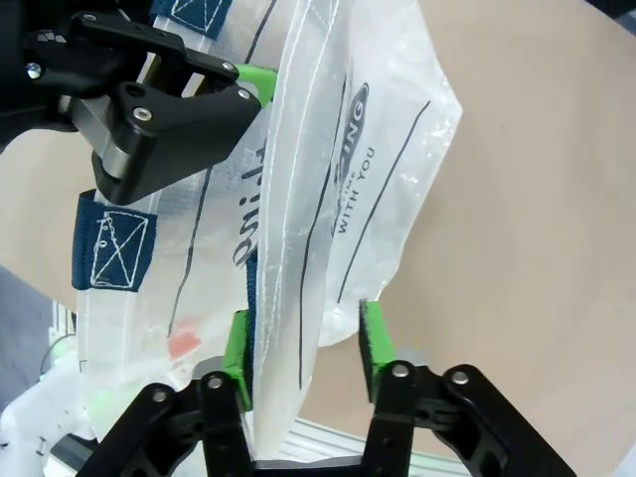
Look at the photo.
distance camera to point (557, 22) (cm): 29
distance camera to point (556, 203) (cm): 33
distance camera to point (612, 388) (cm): 35
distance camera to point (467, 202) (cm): 34
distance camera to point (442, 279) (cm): 36
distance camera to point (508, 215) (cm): 34
